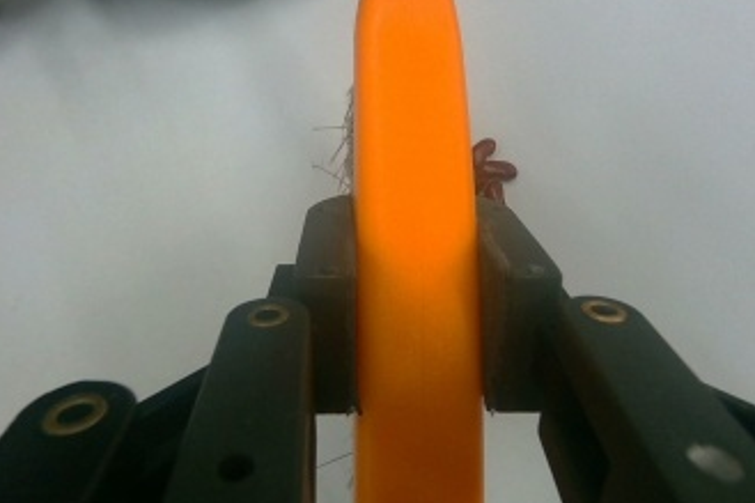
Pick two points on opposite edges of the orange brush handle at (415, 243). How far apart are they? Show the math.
True size: about 2.0 cm
Edge pixels: (359, 243), (476, 243)
Size in pixels = 476 - 359 = 117 px
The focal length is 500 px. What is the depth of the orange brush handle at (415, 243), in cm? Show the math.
Depth = focal length * true size / size in pixels = 500 * 2.0 / 117 = 8.5 cm
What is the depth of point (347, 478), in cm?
17.9
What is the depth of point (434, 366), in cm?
8.0
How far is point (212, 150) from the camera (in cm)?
23.1
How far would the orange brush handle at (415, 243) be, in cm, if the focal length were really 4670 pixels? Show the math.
Depth = focal length * true size / size in pixels = 4670 * 2.0 / 117 = 79.8 cm
